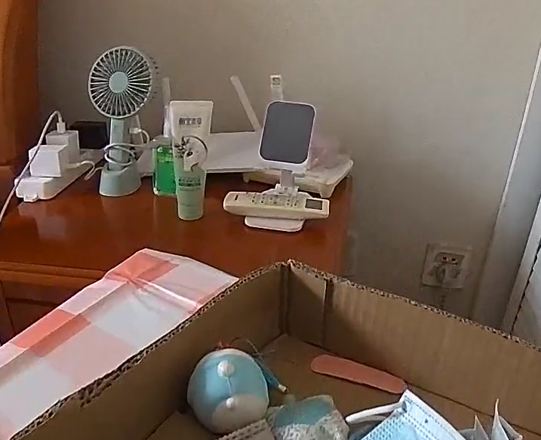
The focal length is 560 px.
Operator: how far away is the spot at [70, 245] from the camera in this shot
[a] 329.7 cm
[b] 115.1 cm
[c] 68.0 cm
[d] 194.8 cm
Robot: c
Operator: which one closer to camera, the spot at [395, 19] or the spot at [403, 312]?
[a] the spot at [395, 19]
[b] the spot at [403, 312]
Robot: b
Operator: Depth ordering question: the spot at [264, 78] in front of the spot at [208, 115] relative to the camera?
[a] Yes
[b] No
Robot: b
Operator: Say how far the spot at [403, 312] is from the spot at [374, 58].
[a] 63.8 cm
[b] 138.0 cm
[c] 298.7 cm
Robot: a
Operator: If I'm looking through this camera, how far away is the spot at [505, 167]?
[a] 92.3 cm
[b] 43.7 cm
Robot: a
